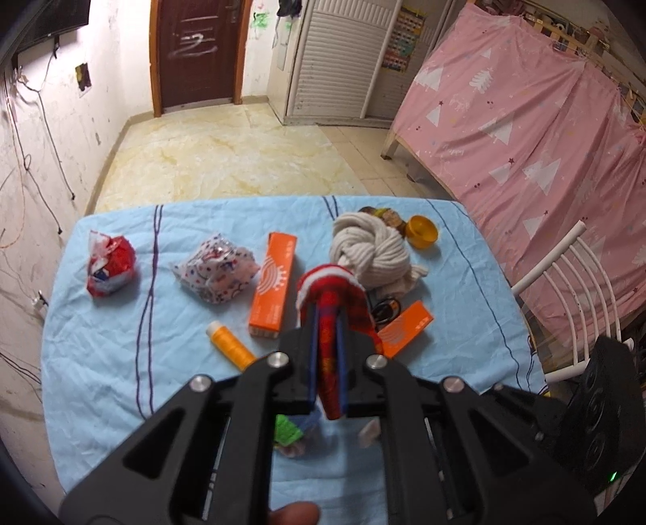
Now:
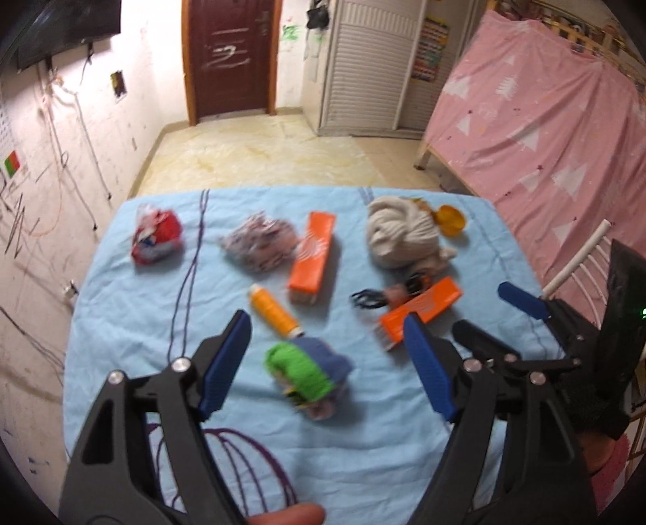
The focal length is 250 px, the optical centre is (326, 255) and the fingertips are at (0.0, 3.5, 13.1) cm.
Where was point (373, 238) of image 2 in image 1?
[339, 263]
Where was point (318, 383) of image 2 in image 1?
[288, 431]
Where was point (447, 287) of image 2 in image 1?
[418, 313]
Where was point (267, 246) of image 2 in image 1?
[224, 277]
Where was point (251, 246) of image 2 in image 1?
[207, 279]
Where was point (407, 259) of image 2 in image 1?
[375, 284]
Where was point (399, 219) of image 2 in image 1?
[367, 241]
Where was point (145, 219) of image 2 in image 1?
[97, 248]
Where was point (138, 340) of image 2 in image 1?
[106, 383]
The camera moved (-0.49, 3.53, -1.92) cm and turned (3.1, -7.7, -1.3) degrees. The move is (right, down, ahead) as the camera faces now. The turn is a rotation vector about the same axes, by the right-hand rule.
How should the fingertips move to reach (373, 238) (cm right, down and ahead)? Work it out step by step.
Match in image 1: (339, 263)
Lens distortion: small
With the camera's turn undone = (339, 263) rotated by (-3.1, 7.7, 1.3) degrees = (373, 278)
Parallax in y = 278 - 238 = 40 px
Pixels from centre = 278 - 255 = 23 px
Depth = (focal length * move down - pixels from centre * move ahead) / parallax = (250 * 3.53 - 23 * (-1.92)) / 40 = (882.5 - (-44.16)) / 40 = 926.66 / 40 = 23.2 cm
Right of the camera = (x - centre x) * depth / focal length = (373 - 326) * 23.2 / 250 = 4.4 cm
Down from the camera = (y - centre y) * depth / focal length = (238 - 255) * 23.2 / 250 = -1.6 cm
From the fingertips = (right, down, depth) - fingertips = (4.4, -1.6, 23.2) - (0.0, 3.5, 13.1) = (4.4, -5.1, 10.1) cm
Is that point where the fingertips would close? no
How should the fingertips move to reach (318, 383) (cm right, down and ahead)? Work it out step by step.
Match in image 1: (288, 431)
Lens distortion: too large to triangulate
Depth by eye ~ 13.7 cm
Right of the camera ~ -0.5 cm
Down from the camera ~ 7.8 cm
From the fingertips = (right, down, depth) - fingertips = (-0.5, 7.8, 13.7) - (0.0, 3.5, 13.1) = (-0.5, 4.3, 0.6) cm
Is that point where the fingertips would close? no
